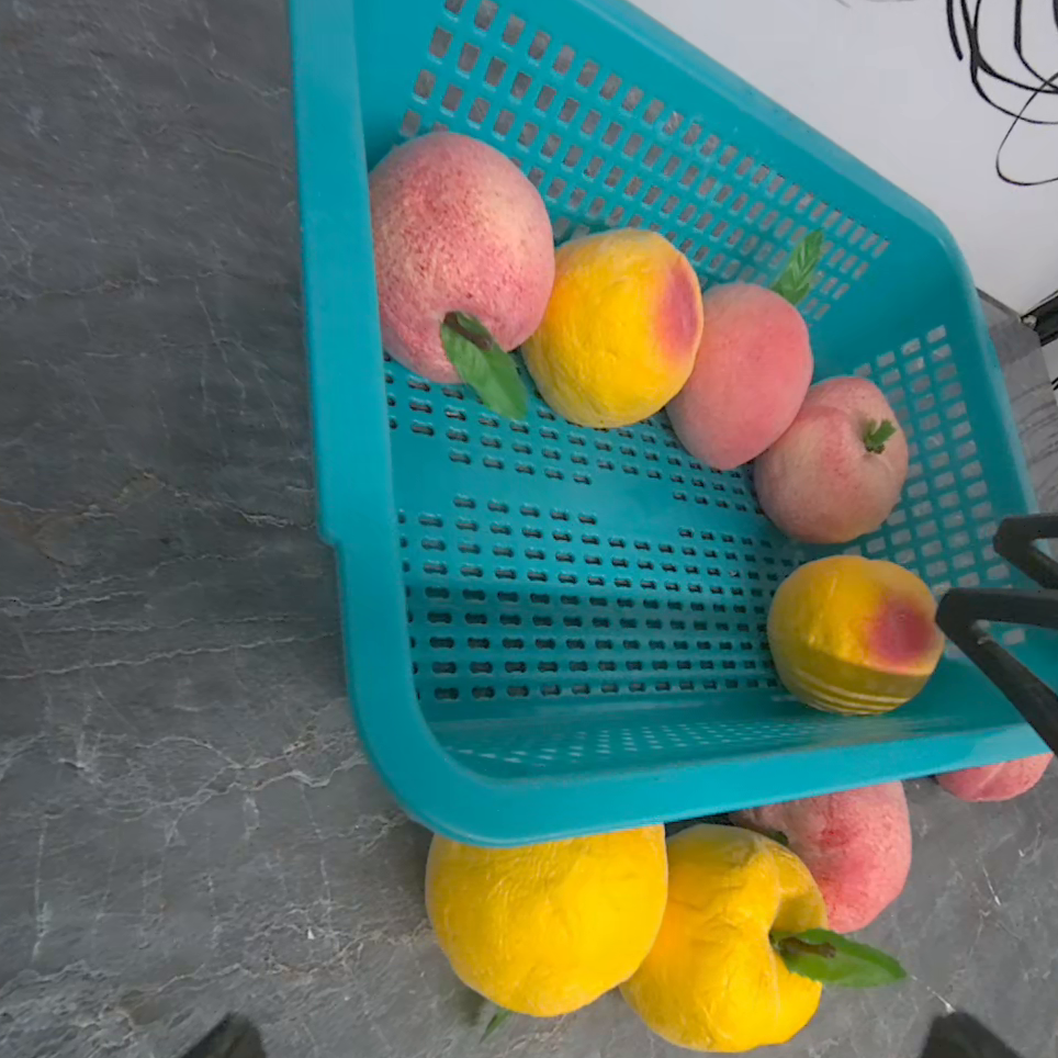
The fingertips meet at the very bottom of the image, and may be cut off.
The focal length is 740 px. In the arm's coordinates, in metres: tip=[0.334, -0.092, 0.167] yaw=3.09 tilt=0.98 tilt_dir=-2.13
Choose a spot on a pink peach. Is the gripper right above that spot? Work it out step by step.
Pink peach: at (733, 409)
Spot straight below the gripper: (271, 974)
Gap right in the image ≈ 0.155 m
Gap up in the image ≈ 0.215 m
Image right, in the arm's axes = (cos(yaw), sin(yaw)) = (cos(3.09), sin(3.09)) = (-0.999, 0.052)
Image up, in the arm's axes = (-sin(yaw), cos(yaw)) = (-0.052, -0.999)
Move = gap right * image right + gap up * image up = 0.155 * (-0.999, 0.052) + 0.215 * (-0.052, -0.999) = (-0.166, -0.207) m
Target = tip + move = (0.334, -0.092) + (-0.166, -0.207) = (0.168, -0.299) m
Distance to move = sqrt((-0.166)^2 + (-0.207)^2) = 0.265 m
Lined up (within 0.02 m)? 0.265 >= 0.02, so no
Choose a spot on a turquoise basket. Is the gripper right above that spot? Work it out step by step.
Turquoise basket: at (565, 570)
Spot straight below the gripper: (271, 974)
Gap right in the image ≈ 0.098 m
Gap up in the image ≈ 0.144 m
Image right, in the arm's axes = (cos(yaw), sin(yaw)) = (cos(3.09), sin(3.09)) = (-0.999, 0.052)
Image up, in the arm's axes = (-sin(yaw), cos(yaw)) = (-0.052, -0.999)
Move = gap right * image right + gap up * image up = 0.098 * (-0.999, 0.052) + 0.144 * (-0.052, -0.999) = (-0.105, -0.139) m
Target = tip + move = (0.334, -0.092) + (-0.105, -0.139) = (0.229, -0.231) m
Distance to move = sqrt((-0.105)^2 + (-0.139)^2) = 0.174 m
Lined up (within 0.02 m)? 0.174 >= 0.02, so no
